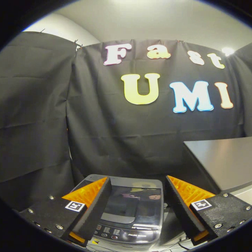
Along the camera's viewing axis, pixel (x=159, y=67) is 881 mm out.
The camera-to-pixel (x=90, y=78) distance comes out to 880 mm.
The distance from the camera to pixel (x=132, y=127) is 873 mm.
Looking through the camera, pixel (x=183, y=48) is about 824 mm away.
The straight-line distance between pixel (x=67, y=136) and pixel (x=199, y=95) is 1133 mm.
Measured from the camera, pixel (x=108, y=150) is 869 mm away.
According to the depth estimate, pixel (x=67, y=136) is 804 mm from the camera.
